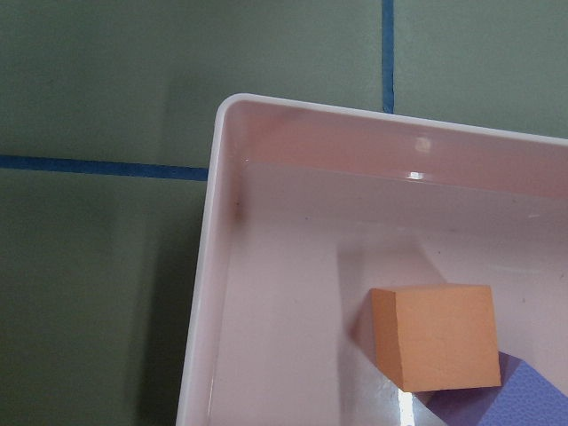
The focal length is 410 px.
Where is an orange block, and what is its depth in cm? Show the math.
Location: (435, 330)
Opposite edges: (375, 342), (495, 332)
Size in the image = sqrt((495 - 375)^2 + (342 - 332)^2) = 120 px
Physical size: about 8.0 cm
Distance = focal length * physical size / size in the image = 410 * 8.0 / 120 = 27.3 cm
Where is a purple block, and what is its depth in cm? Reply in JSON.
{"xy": [527, 399], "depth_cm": 25.9}
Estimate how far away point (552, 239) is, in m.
0.34
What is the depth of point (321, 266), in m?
0.32
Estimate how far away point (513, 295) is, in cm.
32.7
